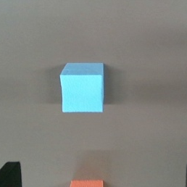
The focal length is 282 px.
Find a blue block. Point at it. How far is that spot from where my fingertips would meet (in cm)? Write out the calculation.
Where the fingertips would meet: pixel (106, 169), depth ~ 16.4 cm
Blue block: pixel (82, 87), depth ~ 38.5 cm
Forward = object depth - fingertip depth = 38.5 - 16.4 = 22.1 cm
Right of the fingertips ~ -4.7 cm
Down from the fingertips ~ -3.3 cm
Total distance = sqrt(forward**2 + right**2 + down**2) = sqrt(22.1**2 + (-4.7)**2 + (-3.3)**2) = 22.8 cm
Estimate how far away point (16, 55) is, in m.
0.456
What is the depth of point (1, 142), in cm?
50.1
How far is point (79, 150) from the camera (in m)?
0.512
